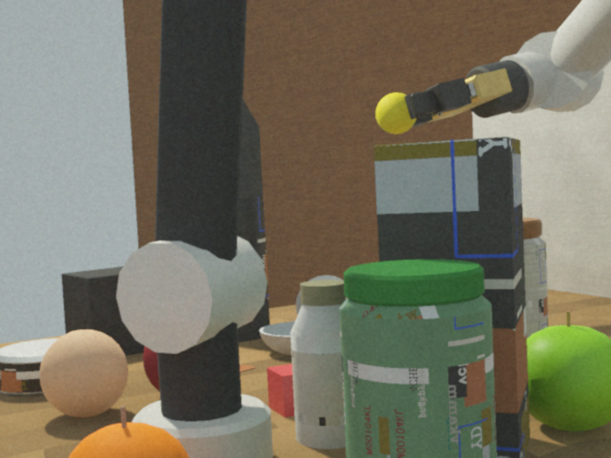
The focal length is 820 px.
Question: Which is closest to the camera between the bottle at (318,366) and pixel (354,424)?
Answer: pixel (354,424)

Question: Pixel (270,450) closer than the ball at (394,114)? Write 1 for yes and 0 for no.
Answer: 1

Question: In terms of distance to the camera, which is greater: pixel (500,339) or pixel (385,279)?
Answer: pixel (500,339)

